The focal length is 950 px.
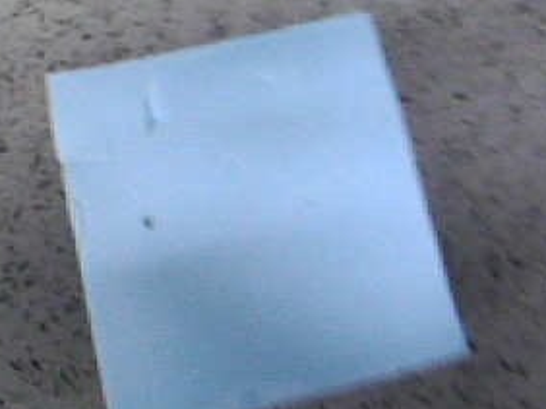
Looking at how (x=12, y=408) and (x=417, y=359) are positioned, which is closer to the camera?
(x=417, y=359)

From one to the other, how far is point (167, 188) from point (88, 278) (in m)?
0.019

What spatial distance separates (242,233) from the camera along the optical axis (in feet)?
0.529

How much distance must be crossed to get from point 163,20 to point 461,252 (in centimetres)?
9.0

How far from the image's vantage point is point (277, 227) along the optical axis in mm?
162

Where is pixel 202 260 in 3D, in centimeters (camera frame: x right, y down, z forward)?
(-1.2, 0.9, 16.0)

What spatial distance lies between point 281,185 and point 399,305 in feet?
0.092

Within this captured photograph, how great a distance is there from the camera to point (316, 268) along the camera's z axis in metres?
0.161

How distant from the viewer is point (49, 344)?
216mm

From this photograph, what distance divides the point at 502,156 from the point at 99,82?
10.5 centimetres

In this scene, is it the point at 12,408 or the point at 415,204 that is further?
the point at 12,408

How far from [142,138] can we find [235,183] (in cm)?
1.8

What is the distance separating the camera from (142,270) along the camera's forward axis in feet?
0.525

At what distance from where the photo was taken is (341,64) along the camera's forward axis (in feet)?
0.546

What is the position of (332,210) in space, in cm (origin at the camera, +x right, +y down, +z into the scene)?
(1.0, 0.1, 16.3)

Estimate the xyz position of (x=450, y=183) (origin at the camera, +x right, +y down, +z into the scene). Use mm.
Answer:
(42, -5, 224)

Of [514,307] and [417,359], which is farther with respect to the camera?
[514,307]

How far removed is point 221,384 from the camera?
158 mm

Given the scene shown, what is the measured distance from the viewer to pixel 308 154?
16.4cm

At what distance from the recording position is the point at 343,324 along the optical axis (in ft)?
0.525
